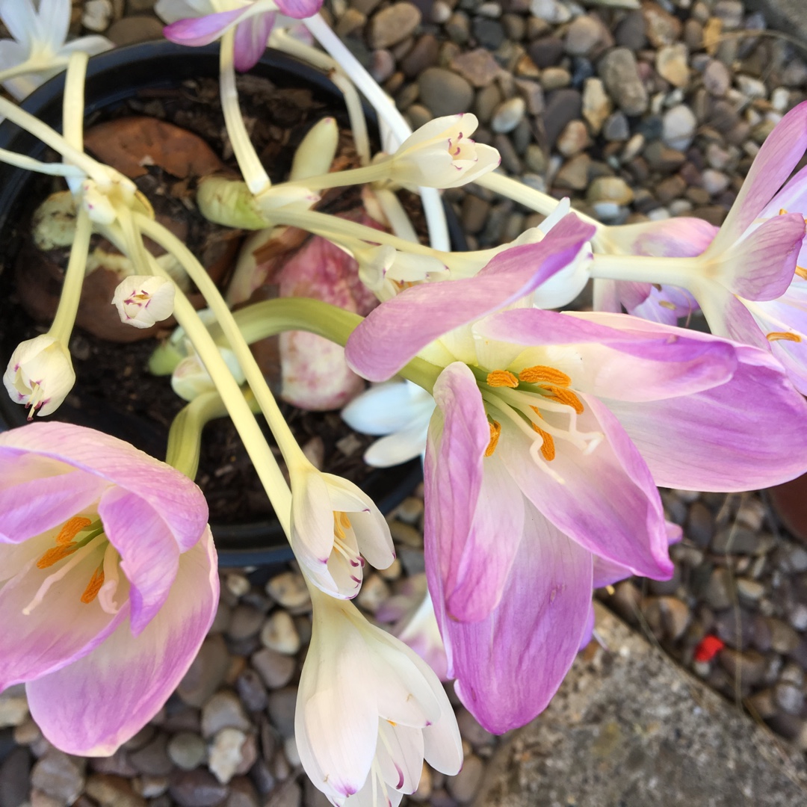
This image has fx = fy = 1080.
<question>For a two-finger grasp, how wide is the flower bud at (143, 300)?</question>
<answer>1.6 centimeters wide.</answer>
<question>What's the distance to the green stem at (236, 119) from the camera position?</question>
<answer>Roughly 36.9 centimeters.</answer>
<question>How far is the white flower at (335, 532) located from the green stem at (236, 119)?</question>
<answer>My estimate is 16.6 centimeters.</answer>
